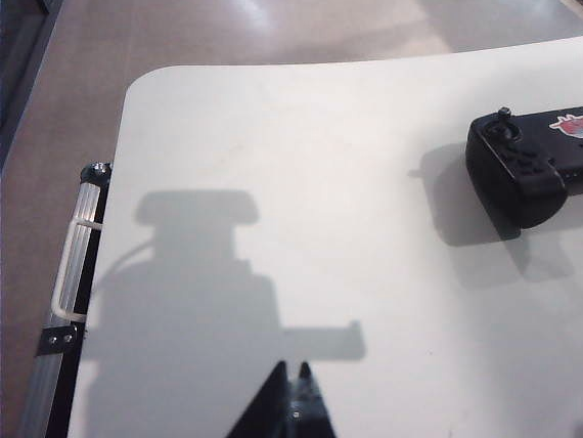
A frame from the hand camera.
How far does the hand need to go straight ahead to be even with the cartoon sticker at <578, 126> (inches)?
12.5 inches

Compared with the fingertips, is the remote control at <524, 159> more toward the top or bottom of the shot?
top

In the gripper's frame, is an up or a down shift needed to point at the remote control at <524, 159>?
down

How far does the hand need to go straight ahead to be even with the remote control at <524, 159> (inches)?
10.1 inches

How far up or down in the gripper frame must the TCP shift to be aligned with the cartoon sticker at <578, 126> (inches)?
down: 2.6 inches

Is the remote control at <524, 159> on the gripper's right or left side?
right

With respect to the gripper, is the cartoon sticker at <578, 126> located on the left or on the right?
right

